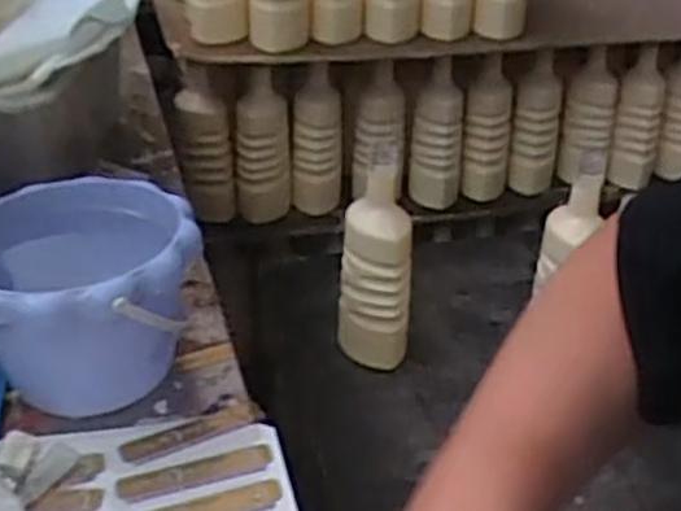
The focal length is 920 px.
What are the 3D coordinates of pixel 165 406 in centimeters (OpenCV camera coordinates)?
(-11.6, 10.0, 61.5)

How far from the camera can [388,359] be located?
1.06 m

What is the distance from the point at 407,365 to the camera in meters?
1.06

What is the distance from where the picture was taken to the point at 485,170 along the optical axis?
4.953 ft

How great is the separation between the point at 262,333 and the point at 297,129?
32.0cm

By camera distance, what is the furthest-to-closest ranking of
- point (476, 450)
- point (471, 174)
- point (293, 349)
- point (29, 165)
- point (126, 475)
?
point (471, 174)
point (293, 349)
point (29, 165)
point (126, 475)
point (476, 450)

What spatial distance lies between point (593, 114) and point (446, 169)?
0.25 metres

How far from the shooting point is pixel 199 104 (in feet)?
4.12

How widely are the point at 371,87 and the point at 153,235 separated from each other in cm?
87.4

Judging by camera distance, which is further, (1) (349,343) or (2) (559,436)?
(1) (349,343)

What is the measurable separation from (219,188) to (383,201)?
491 millimetres

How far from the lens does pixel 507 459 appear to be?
0.37 metres

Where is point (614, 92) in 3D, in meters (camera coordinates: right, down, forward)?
(0.442, -0.263, 1.469)

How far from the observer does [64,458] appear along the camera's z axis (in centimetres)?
57.3

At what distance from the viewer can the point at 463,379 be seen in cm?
105.0

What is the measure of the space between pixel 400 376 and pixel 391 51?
1.774 feet

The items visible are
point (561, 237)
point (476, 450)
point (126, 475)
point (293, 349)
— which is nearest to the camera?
point (476, 450)

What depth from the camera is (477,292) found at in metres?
1.24

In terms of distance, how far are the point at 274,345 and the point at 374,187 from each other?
0.40 meters

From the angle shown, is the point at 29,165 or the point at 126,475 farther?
the point at 29,165

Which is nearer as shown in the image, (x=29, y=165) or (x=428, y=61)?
(x=29, y=165)

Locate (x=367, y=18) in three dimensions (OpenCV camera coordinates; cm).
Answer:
(4.3, -37.6, 145.8)

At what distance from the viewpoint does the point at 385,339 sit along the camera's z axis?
1052 mm
